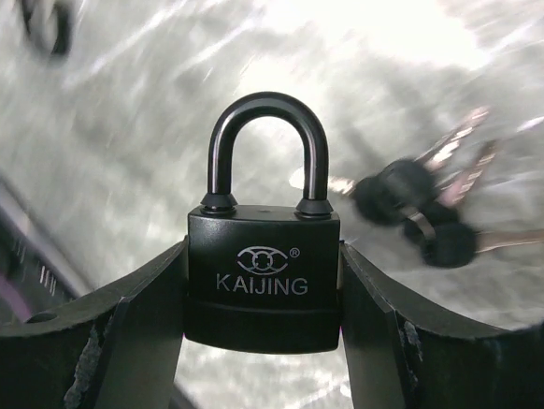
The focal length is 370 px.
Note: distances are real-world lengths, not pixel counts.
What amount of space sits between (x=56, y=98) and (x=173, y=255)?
200 millimetres

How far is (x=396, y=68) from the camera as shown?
6.78 inches

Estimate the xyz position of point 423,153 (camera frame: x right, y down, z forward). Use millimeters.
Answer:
(75, -25, 180)

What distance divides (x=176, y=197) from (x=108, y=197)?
6.0 cm

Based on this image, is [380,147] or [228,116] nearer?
[228,116]

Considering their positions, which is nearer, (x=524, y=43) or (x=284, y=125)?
(x=524, y=43)

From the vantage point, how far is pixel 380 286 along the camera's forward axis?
9.4cm

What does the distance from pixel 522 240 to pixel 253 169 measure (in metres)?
0.145

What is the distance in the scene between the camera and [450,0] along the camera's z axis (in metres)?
0.156

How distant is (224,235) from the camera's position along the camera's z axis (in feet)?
0.393

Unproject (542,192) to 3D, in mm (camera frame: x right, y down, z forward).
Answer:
(126, -6, 167)

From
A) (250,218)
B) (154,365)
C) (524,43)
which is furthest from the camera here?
(524,43)

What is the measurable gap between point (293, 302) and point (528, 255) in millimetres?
133

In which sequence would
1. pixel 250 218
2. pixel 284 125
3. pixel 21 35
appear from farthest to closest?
pixel 21 35 > pixel 284 125 > pixel 250 218

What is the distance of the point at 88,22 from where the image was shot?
0.226 meters

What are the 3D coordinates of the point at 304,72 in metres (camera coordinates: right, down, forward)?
(0.017, -0.068, 0.189)

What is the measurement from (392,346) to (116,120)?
230mm

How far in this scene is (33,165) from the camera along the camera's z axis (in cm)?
28.8

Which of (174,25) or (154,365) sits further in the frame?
(174,25)

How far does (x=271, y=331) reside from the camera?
0.389ft

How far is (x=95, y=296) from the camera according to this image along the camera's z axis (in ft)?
0.297

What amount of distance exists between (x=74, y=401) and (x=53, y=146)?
0.256 metres

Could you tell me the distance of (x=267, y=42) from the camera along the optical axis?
19.0 centimetres
